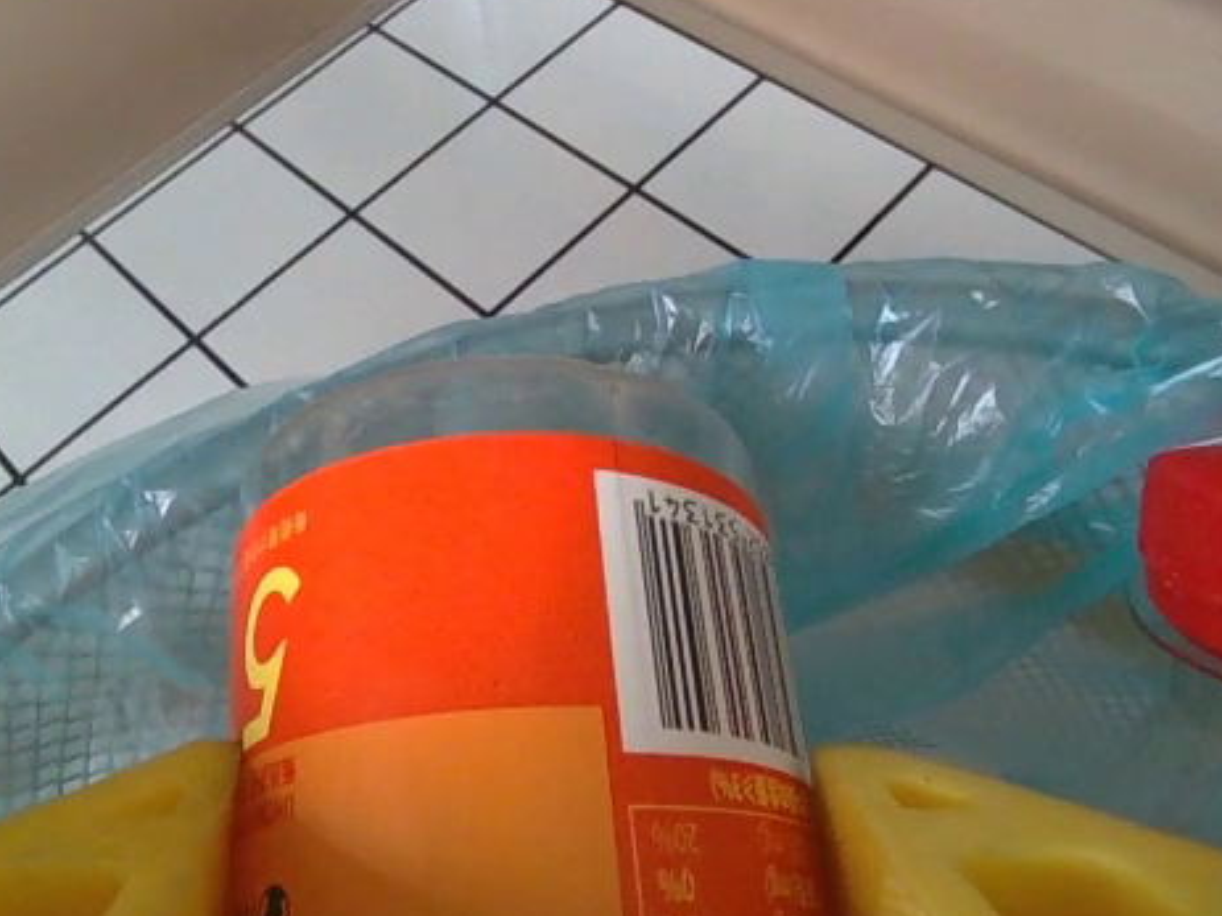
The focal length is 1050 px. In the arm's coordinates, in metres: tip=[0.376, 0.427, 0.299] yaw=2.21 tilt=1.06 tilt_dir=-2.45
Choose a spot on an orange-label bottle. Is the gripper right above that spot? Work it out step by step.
Orange-label bottle: at (515, 724)
Spot straight below the gripper: (537, 799)
Offset right in the picture ≈ 0.001 m
Offset up in the picture ≈ 0.001 m
Picture right, in the arm's axes = (cos(yaw), sin(yaw)) = (cos(2.21), sin(2.21)) = (-0.597, 0.803)
Picture up, in the arm's axes = (-sin(yaw), cos(yaw)) = (-0.803, -0.597)
Move = offset right × picture right + offset up × picture up = 0.001 × (-0.597, 0.803) + 0.001 × (-0.803, -0.597) = (-0.001, 0.000) m
New position = tip + move = (0.376, 0.427) + (-0.001, 0.000) = (0.375, 0.427) m
Length of the move = √((-0.001)² + 0.000²) = 0.001 m
Lined up (within 0.02 m)? 0.001 < 0.02, so yes
